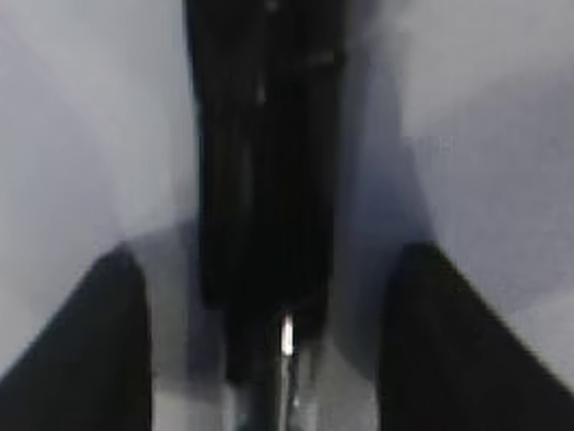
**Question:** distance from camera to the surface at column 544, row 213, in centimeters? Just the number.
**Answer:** 11.4

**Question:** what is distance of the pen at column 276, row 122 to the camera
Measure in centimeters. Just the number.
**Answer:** 9.9

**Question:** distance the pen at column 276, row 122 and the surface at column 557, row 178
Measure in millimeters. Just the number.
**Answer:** 32

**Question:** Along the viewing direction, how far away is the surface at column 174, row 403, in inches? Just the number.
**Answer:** 5.1

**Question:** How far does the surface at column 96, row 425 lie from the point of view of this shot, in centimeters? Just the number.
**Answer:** 9.0

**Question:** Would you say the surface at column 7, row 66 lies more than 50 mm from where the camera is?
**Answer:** yes

